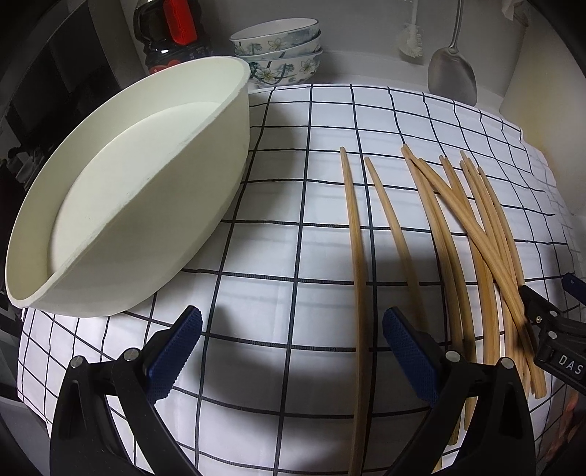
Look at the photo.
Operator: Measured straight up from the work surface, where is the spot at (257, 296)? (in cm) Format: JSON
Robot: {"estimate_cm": 0.0}
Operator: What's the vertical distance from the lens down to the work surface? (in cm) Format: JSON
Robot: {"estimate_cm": 12.6}
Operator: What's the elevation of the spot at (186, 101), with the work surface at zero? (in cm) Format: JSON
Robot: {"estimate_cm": 2.8}
